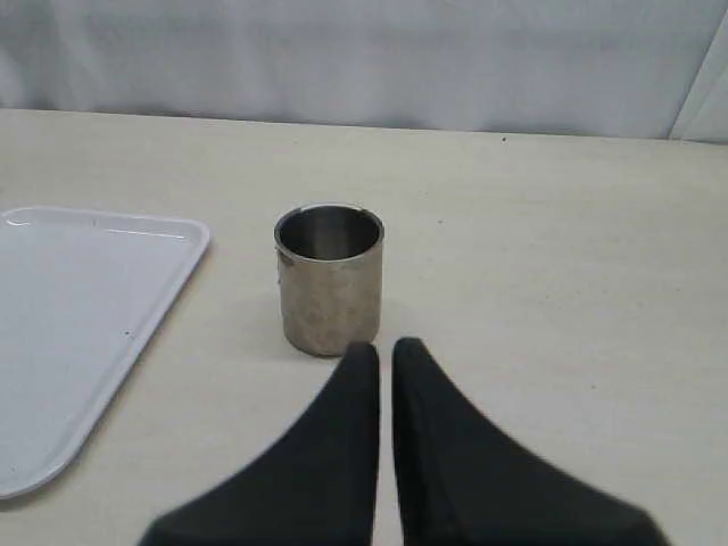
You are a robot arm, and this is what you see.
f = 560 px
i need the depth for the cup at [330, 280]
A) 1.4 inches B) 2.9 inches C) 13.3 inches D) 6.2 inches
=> C) 13.3 inches
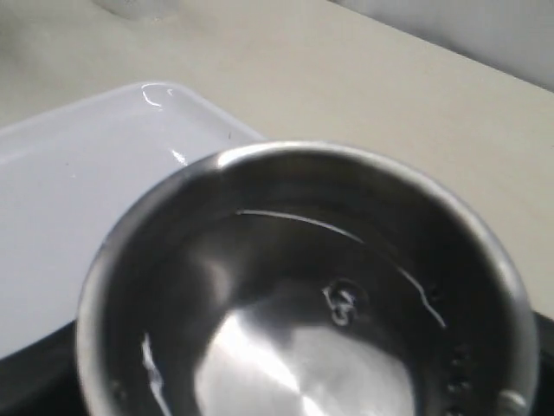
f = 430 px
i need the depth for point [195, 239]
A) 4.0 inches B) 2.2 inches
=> A) 4.0 inches
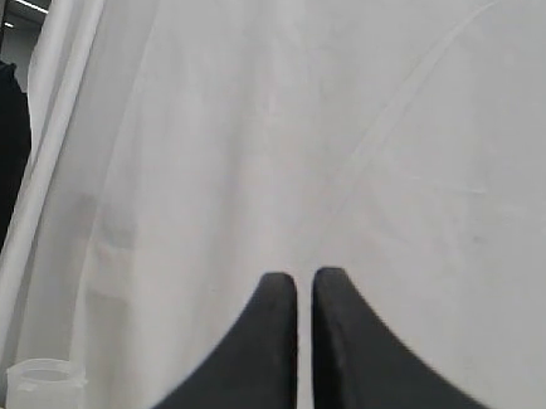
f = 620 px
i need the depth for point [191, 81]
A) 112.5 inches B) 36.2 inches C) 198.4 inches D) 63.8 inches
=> B) 36.2 inches
